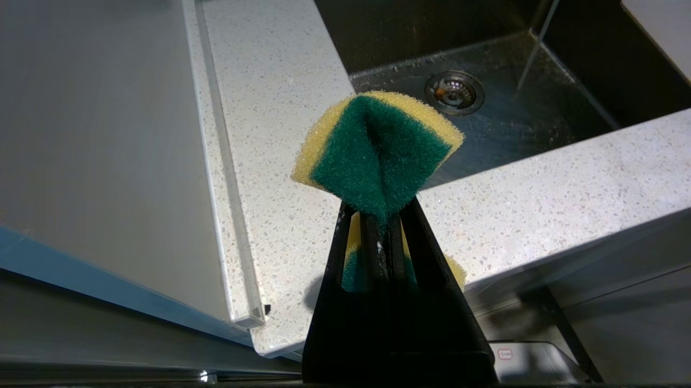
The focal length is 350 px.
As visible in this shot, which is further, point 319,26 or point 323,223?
point 319,26

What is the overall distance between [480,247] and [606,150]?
18.5 cm

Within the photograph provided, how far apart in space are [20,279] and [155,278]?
4.9 centimetres

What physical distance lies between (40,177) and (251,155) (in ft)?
0.802

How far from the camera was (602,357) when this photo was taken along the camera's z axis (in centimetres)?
87.6

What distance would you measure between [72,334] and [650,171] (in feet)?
1.569

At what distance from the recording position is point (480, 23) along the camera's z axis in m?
0.703

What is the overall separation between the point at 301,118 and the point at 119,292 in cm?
26.6

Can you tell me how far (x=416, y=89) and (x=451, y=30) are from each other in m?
0.132

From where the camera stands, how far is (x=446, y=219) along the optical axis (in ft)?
1.046

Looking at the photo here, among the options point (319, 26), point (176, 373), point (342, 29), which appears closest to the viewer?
point (176, 373)

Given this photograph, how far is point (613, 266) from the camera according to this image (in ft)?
2.404

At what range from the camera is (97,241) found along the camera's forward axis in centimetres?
13.3

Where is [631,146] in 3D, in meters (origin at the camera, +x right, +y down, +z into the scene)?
(0.297, -0.056, 0.367)

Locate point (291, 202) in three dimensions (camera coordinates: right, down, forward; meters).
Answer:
(-0.054, 0.003, 0.338)

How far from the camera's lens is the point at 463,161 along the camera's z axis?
62.1cm

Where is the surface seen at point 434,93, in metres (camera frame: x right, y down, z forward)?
(0.173, -0.211, 0.699)

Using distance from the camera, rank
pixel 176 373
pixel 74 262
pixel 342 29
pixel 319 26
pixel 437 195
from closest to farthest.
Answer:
pixel 74 262
pixel 176 373
pixel 437 195
pixel 319 26
pixel 342 29

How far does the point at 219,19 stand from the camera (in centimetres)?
44.2

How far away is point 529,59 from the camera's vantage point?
2.408 feet

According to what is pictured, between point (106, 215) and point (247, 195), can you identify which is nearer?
point (106, 215)

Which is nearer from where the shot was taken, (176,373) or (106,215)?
(106,215)

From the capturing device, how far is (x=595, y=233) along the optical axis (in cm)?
32.1
